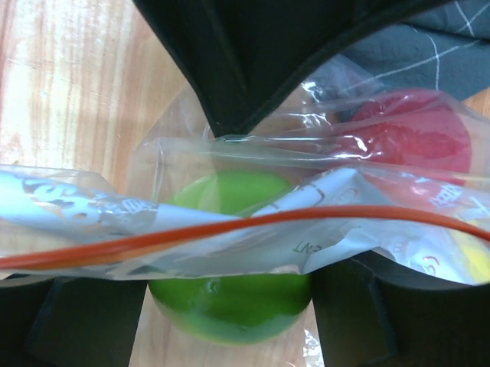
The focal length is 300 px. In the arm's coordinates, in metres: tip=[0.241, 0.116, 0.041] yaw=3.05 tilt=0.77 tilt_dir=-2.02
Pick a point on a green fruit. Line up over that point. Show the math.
Green fruit: pixel (243, 309)
Where the gripper would land: (229, 220)
Error right in the image ≈ -0.009 m (measured in the arm's xy plane; from this camera angle, the point appears right of the landing spot)
Error up in the image ≈ -0.018 m
Image right, in the arm's axes = (cos(yaw), sin(yaw)) = (cos(3.05), sin(3.05)) = (-0.996, 0.091)
Image up, in the arm's axes = (-sin(yaw), cos(yaw)) = (-0.091, -0.996)
Move = error right × image right + error up × image up = -0.009 × (-0.996, 0.091) + (-0.018) × (-0.091, -0.996) = (0.011, 0.017) m
New position = tip + move = (0.241, 0.116) + (0.011, 0.017) = (0.252, 0.133) m
Length of the move = √(0.011² + 0.017²) = 0.02025 m
Already lined up (within 0.02 m)? 0.02025 ≥ 0.02, so no
